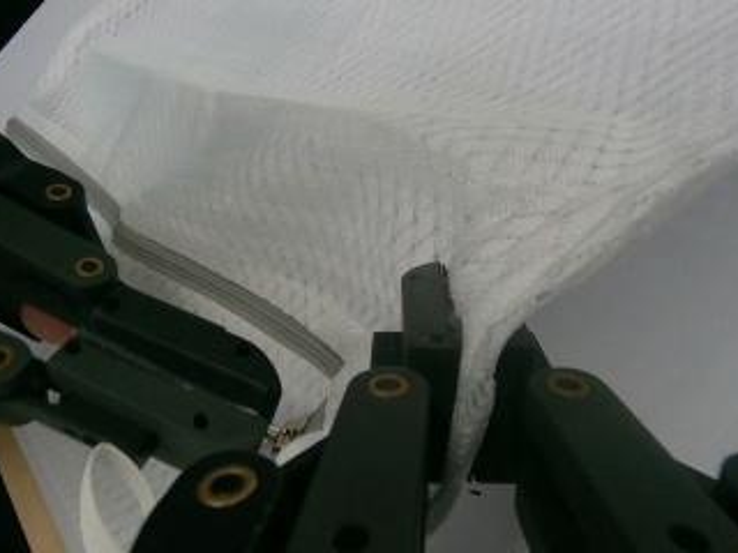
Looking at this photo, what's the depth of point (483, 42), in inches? about 7.1 inches
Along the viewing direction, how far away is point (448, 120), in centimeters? about 16.4 centimeters
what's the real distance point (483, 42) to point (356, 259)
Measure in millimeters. about 98 millimeters
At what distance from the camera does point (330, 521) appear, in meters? about 0.050 meters
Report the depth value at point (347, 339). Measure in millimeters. about 145 millimeters
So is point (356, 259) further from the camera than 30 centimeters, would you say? no
